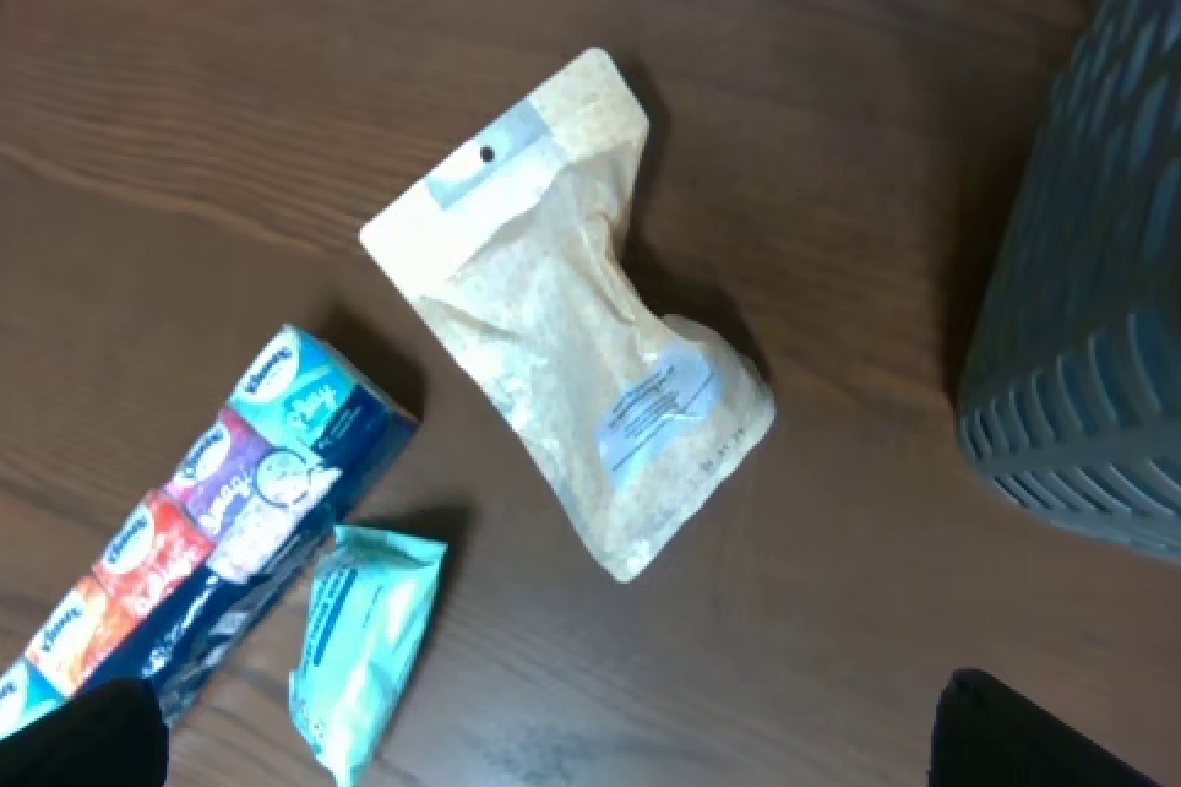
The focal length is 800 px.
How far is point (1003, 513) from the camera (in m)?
0.366
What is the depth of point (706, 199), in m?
0.416
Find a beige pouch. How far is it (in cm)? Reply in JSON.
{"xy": [633, 400], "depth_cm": 35.9}
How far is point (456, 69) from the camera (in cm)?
45.6
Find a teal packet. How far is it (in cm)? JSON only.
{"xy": [376, 574], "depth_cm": 37.1}
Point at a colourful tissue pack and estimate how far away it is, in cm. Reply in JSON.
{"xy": [219, 538], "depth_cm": 37.8}
